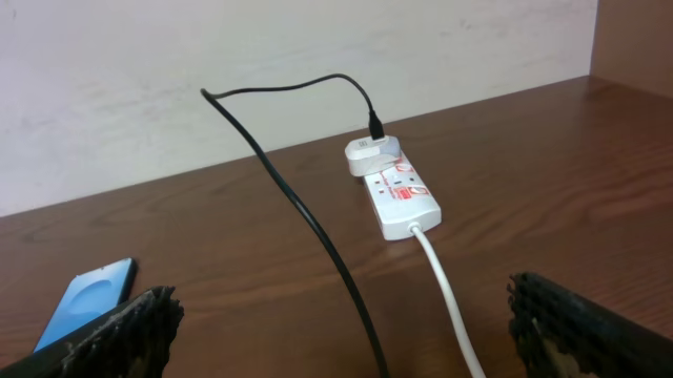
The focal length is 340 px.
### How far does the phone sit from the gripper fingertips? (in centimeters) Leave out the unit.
38.7

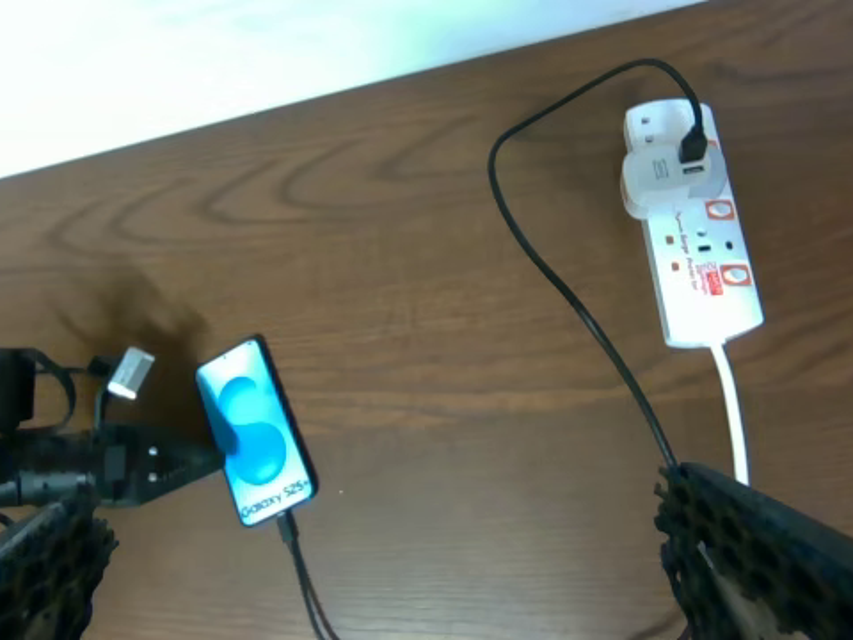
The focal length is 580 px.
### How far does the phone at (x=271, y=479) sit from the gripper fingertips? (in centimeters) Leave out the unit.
43.0

